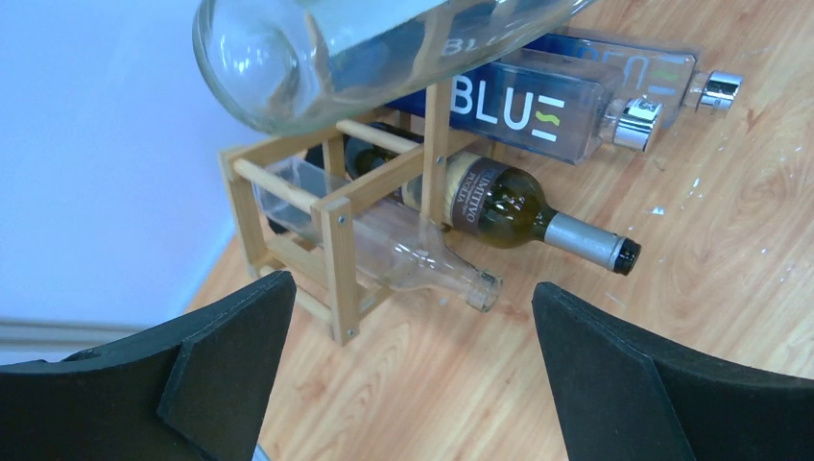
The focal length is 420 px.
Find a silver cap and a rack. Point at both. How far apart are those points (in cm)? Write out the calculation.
Silver cap: at (639, 120), depth ≈ 26.8 cm
Rack: at (275, 254), depth ≈ 37.3 cm
Offset across the image ≈ 28.7 cm
Depth offset = 37.3 - 26.8 = 10.5 cm
Total distance = √(offset across the image² + depth offset²) = √(28.7² + 10.5²) = 30.6 cm
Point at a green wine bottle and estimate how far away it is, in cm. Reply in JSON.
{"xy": [498, 210], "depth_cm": 35.0}
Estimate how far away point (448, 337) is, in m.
0.450
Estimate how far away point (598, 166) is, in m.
0.427
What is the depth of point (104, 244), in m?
0.533
